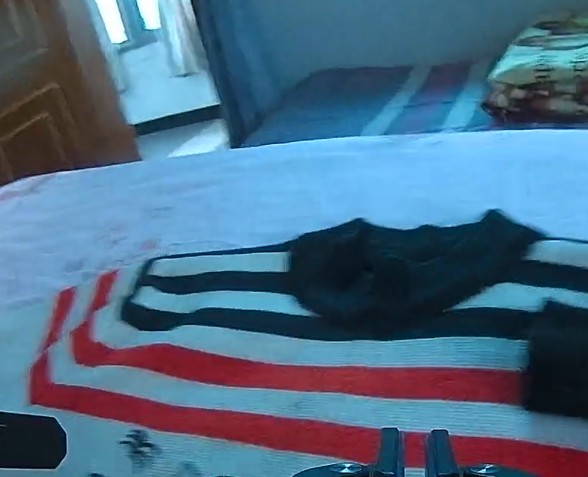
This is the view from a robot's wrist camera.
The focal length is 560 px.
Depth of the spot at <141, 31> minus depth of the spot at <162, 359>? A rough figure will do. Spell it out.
three thousand four hundred sixty-six millimetres
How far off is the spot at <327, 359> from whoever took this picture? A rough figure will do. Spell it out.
two hundred sixty-four millimetres
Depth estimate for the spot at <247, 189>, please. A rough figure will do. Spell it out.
five hundred eight millimetres
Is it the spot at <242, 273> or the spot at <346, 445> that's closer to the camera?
the spot at <346, 445>
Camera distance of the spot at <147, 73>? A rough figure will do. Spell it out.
three thousand seven hundred eighty-nine millimetres
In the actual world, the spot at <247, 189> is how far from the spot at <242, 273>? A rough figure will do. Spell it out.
one hundred sixty millimetres
